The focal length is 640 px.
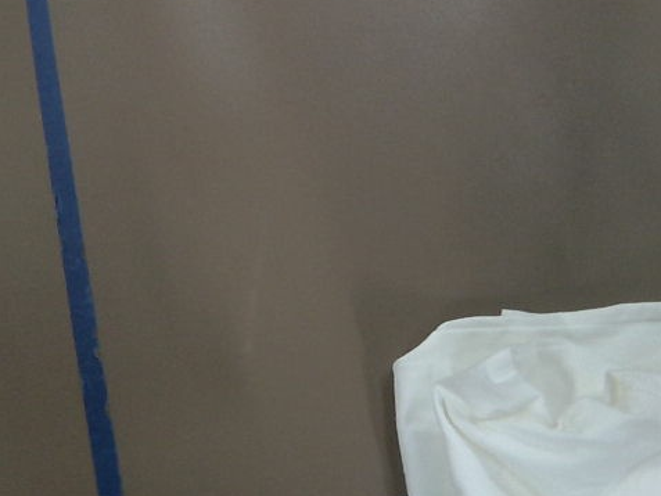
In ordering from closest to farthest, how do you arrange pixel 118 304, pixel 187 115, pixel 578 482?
pixel 578 482, pixel 118 304, pixel 187 115

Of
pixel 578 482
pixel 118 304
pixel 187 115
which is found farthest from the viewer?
pixel 187 115

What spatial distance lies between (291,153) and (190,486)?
0.498 feet

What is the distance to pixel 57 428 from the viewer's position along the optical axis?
0.271 metres

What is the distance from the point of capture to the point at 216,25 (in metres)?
0.315

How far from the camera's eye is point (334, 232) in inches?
11.55

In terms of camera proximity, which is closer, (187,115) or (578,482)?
(578,482)

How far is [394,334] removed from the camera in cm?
28.4

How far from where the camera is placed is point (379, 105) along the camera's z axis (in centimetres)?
30.8

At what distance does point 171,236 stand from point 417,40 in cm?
15.2

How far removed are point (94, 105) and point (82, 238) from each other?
0.064m

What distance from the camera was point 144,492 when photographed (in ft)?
0.874

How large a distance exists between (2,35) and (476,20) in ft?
0.749

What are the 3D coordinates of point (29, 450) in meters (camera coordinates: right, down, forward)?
(-0.123, 0.083, 0.269)

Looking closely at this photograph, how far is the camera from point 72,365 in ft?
0.907

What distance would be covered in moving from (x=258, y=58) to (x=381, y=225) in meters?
0.100

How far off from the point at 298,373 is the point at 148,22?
18.2 centimetres

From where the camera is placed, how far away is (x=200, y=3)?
31.7cm

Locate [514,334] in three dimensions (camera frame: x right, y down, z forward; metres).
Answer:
(0.081, 0.038, 0.282)

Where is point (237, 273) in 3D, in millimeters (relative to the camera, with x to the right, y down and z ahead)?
(-41, 11, 288)

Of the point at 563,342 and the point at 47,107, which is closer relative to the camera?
the point at 563,342

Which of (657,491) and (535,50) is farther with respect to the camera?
(535,50)

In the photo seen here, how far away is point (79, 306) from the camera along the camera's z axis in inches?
11.10
